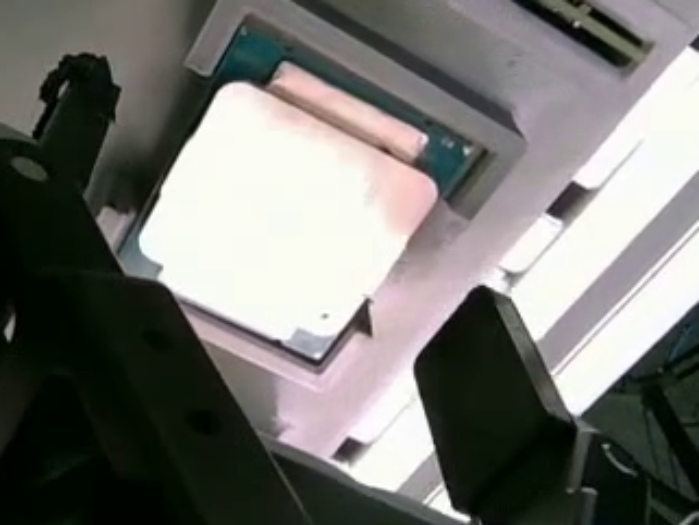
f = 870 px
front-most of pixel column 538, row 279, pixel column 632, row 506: pixel column 632, row 506
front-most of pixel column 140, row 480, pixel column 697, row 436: pixel column 140, row 480
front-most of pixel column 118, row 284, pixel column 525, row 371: pixel column 118, row 284
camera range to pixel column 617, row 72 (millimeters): 132
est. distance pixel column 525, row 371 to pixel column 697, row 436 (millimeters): 1305
